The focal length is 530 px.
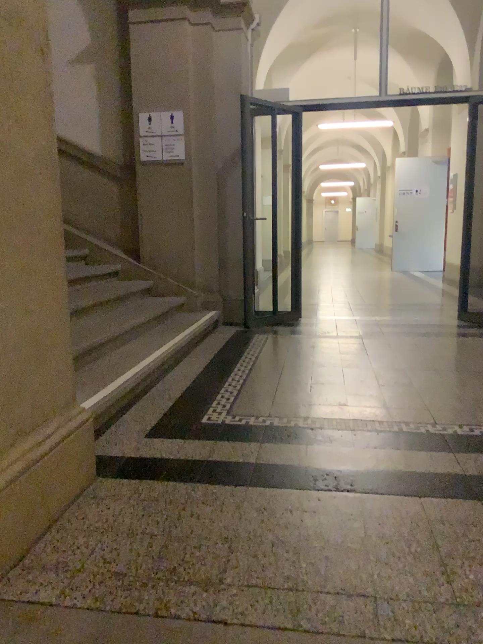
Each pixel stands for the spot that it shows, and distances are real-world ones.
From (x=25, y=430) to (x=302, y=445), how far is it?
3.83ft

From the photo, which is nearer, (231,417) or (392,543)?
(392,543)

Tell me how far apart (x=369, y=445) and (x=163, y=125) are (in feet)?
12.4

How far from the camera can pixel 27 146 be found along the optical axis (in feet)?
5.26

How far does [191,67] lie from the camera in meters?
4.91

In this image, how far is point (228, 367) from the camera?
3.59 meters

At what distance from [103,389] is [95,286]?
1.89m

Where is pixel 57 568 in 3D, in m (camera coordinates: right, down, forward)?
(-0.50, 0.70, 1.48)

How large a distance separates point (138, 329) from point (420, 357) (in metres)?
2.04

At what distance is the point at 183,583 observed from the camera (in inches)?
55.3

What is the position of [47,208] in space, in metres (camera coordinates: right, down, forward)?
(-0.63, -0.34, 1.73)

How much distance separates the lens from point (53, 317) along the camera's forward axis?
1.79m

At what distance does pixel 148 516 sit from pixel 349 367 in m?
2.09

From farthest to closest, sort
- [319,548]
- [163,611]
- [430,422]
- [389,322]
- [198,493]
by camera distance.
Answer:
[389,322] > [430,422] > [198,493] > [319,548] > [163,611]

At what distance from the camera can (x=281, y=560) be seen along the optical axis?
1.49 metres

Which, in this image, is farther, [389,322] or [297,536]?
[389,322]

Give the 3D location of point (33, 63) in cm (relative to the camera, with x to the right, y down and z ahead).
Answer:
(-63, -76, 162)

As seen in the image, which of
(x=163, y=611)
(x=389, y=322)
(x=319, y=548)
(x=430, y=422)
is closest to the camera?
(x=163, y=611)

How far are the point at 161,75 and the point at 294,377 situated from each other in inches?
125

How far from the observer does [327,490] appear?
1896 millimetres

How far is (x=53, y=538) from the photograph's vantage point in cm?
161

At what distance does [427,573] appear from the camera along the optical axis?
143 centimetres
